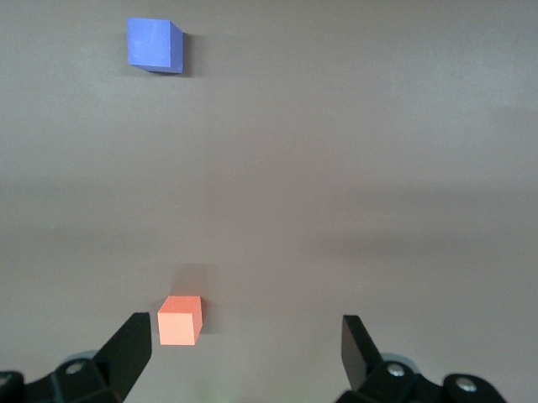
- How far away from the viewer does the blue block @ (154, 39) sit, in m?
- 0.444 m
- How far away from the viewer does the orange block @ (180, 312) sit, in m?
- 0.553 m
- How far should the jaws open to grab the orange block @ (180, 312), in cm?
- 7.8 cm
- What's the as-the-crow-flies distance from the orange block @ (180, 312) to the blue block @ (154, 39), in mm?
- 427 mm
